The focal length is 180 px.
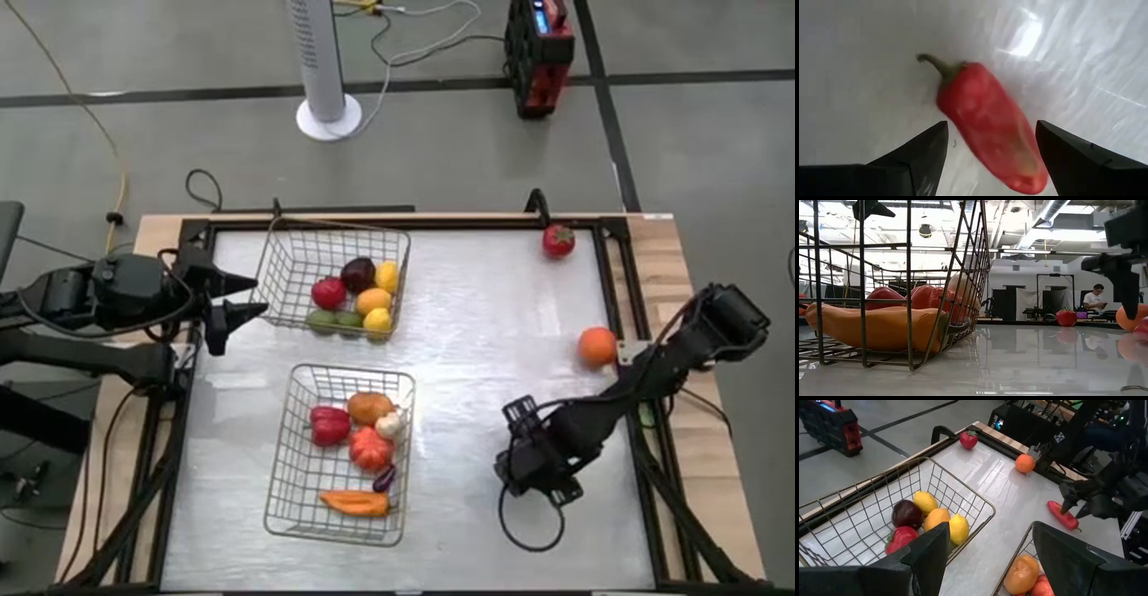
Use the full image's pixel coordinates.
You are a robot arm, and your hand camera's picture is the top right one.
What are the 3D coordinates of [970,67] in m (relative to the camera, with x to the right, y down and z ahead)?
(-0.002, -0.020, 0.115)

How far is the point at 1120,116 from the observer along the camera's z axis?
0.151 metres

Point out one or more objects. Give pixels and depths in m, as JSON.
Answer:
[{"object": "long red pepper", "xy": [987, 126], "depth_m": 0.113}]

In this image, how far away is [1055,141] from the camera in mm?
84

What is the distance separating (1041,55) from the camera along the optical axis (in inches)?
5.18

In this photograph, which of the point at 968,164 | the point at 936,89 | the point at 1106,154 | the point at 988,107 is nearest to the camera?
the point at 1106,154

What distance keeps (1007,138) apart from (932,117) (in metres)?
0.063

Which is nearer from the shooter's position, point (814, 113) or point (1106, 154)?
point (1106, 154)

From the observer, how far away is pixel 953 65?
0.427 ft

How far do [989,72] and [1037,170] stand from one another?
0.247 feet

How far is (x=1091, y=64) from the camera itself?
136mm

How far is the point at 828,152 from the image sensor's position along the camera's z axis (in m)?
0.149

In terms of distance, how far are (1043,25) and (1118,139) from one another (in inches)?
4.96

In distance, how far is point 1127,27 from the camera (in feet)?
0.420

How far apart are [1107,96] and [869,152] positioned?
0.207 metres

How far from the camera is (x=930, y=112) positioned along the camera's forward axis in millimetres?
142

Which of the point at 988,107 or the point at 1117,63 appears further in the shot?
the point at 1117,63

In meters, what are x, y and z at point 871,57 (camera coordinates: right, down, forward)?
(-0.073, -0.030, 0.126)
